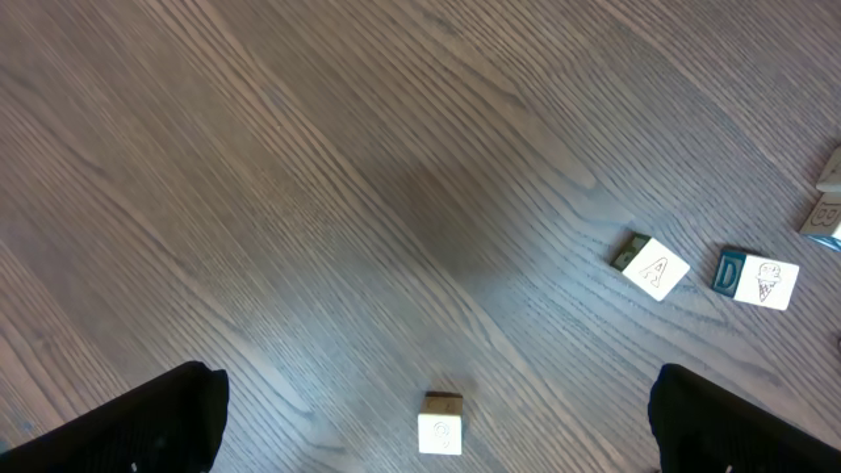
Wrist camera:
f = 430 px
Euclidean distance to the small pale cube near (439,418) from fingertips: 22.8 centimeters
